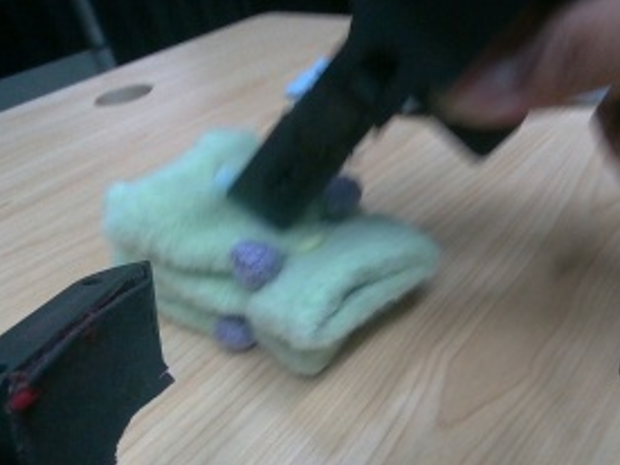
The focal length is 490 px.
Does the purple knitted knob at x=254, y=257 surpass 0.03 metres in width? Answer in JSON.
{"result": false}
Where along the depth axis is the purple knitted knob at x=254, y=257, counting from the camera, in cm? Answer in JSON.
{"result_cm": 15.0}
